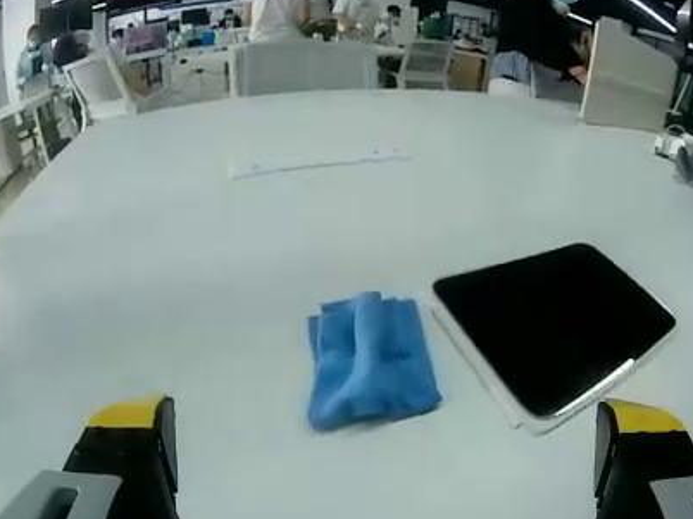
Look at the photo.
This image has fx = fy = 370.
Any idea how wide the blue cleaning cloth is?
To fit around the blue cleaning cloth, the fingers should spread 8.4 centimetres.

